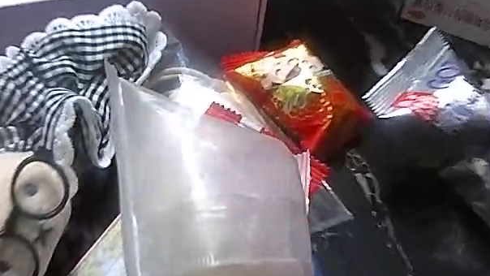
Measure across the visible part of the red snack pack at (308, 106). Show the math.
Real span: about 6.4 cm
Edge pixels: (256, 51), (345, 145)
Apparent span = sqrt((345 - 256)^2 + (145 - 51)^2) = 129 px
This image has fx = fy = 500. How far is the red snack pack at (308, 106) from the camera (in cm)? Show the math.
Distance = focal length * real span / apparent span = 500 * 6.4 / 129 = 24.8 cm
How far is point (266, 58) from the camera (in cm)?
24.6
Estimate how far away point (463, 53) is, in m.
0.327
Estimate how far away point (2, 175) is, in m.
0.147
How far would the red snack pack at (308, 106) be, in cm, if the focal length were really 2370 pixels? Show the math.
Distance = focal length * real span / apparent span = 2370 * 6.4 / 129 = 117.6 cm
